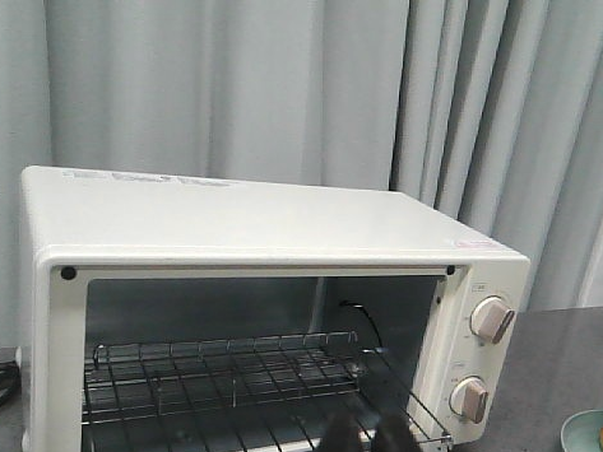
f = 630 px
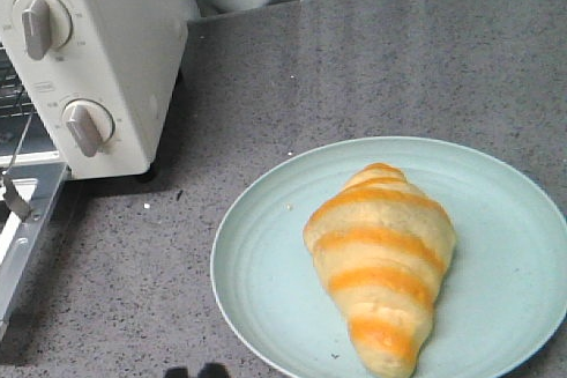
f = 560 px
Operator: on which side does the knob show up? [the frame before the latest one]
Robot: right
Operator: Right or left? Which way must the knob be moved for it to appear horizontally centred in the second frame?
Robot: right
